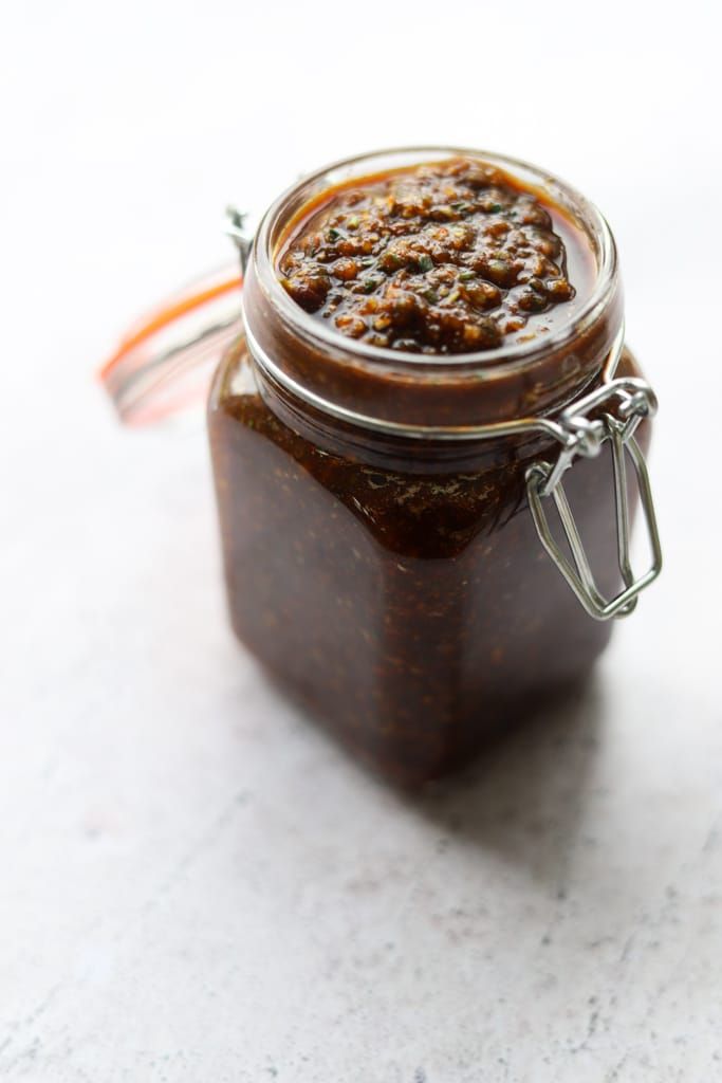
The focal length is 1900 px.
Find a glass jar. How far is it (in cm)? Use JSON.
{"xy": [429, 502], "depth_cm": 35.6}
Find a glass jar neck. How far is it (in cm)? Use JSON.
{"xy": [419, 378], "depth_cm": 34.2}
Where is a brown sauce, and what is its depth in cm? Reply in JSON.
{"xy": [438, 260], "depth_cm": 35.8}
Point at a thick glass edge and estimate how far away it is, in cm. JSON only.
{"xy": [417, 362], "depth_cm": 34.1}
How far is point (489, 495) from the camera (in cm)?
35.6
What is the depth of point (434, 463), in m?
0.355
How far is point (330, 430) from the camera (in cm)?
35.7
